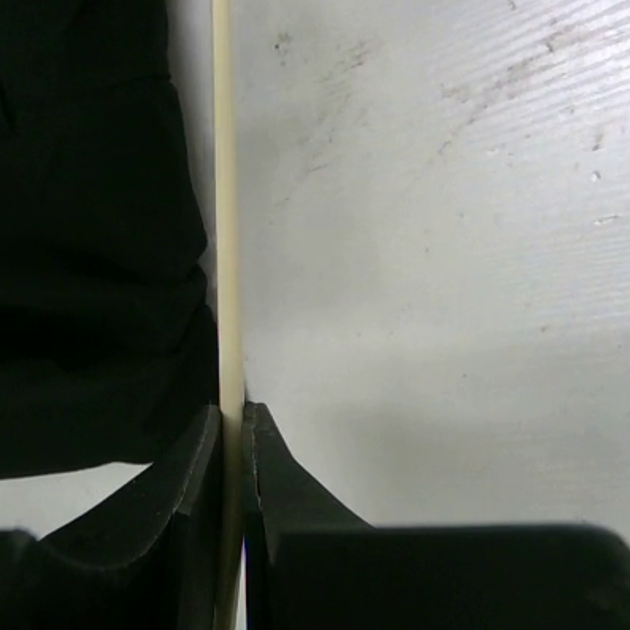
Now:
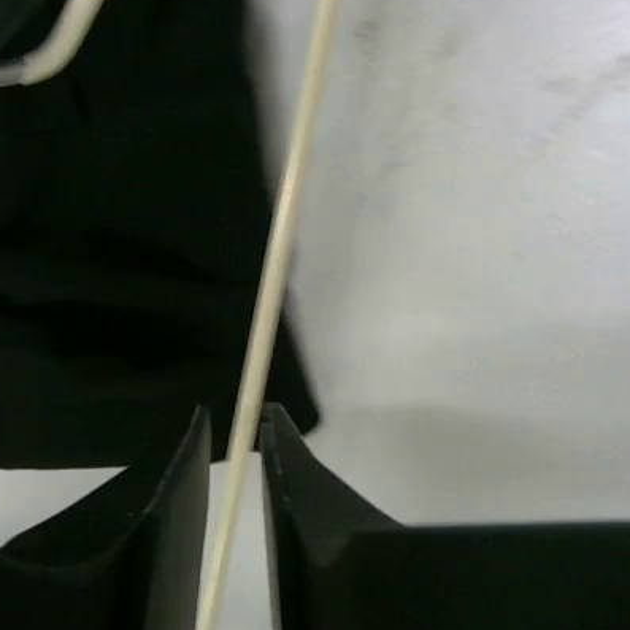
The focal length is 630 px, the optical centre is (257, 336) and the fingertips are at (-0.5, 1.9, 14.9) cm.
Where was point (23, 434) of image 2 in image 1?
out of view
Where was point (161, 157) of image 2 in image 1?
[88, 163]
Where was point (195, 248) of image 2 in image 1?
[124, 251]
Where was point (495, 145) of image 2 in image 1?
[403, 147]
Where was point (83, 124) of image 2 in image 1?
[9, 130]
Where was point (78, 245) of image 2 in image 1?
[6, 250]
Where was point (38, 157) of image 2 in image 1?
out of view
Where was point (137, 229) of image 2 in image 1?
[65, 233]
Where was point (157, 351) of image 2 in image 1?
[87, 354]
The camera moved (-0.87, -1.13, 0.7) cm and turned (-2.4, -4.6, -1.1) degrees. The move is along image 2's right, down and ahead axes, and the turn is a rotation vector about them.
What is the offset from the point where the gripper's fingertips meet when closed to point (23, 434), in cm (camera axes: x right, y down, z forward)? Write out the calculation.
Match in image 1: out of view, so can't triangulate
Estimated depth: about 31.0 cm
Right of the camera = (x - centre x) * depth / focal length = (23 - 257) * 31.0 / 630 = -11.5 cm
Down from the camera = (y - centre y) * depth / focal length = (434 - 336) * 31.0 / 630 = 4.8 cm
Offset = (right, down, depth) - fingertips = (-11.5, 4.8, 31.0) - (-0.5, 1.9, 14.9) = (-11.0, 2.9, 16.1) cm
If I closed now, would that point be between the fingertips? no
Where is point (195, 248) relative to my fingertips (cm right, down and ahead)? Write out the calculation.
Match in image 1: (124, 251)
Lens distortion: small
Corrected for the turn = (124, 251) rotated by (2.4, 4.6, 1.1) degrees = (177, 223)
Parallax in y = 223 - 248 = -25 px
Pixels from centre = 223 - 336 = -113 px
Depth = (focal length * move down - pixels from centre * move ahead) / parallax = (630 * (-1.13) - (-113) * 0.7) / (-25) = (-711.9 - (-79.1)) / (-25) = -632.8 / (-25) = 25.3 cm
Right of the camera = (x - centre x) * depth / focal length = (195 - 257) * 25.3 / 630 = -2.5 cm
Down from the camera = (y - centre y) * depth / focal length = (248 - 336) * 25.3 / 630 = -3.5 cm
Offset = (right, down, depth) - fingertips = (-2.5, -3.5, 25.3) - (-0.5, 1.9, 14.9) = (-2.0, -5.4, 10.4) cm
If I closed now, would that point be between the fingertips? no
